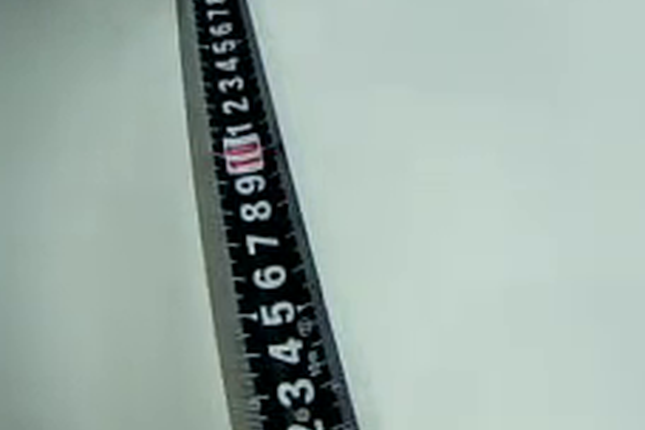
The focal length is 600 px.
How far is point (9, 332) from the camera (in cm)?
15.1
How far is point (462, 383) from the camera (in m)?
0.14
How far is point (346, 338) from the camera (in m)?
0.15
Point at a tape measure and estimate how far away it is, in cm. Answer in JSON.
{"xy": [281, 366], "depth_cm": 13.2}
